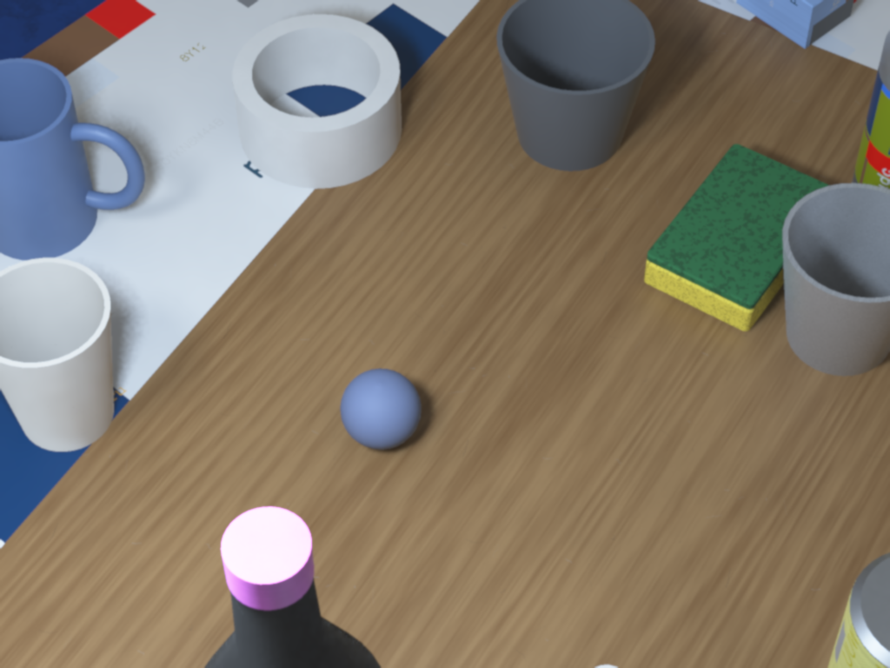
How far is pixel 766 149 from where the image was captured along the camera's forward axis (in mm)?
1171

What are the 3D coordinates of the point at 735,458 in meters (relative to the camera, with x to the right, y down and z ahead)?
(0.155, 0.066, 1.032)

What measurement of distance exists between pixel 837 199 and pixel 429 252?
23.4 cm

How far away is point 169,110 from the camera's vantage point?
47.05 inches

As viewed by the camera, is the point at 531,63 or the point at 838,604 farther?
the point at 531,63

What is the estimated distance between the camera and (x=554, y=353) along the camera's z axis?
1076mm

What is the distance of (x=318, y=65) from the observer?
1.195m

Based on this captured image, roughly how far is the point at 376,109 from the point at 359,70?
6.8cm

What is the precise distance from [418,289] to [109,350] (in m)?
0.192

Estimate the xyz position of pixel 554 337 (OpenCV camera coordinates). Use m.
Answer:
(0.061, 0.002, 1.083)

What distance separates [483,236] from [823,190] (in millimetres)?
202

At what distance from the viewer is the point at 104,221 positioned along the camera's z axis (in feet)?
3.738

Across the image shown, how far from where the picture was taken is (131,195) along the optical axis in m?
1.102

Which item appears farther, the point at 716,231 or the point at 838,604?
the point at 716,231

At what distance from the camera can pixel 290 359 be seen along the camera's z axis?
1075 millimetres

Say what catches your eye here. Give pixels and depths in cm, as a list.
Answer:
- sponge (730, 237): 109.3 cm

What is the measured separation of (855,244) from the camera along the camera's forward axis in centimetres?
107.1

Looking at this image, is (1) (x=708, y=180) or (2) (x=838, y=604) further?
(1) (x=708, y=180)
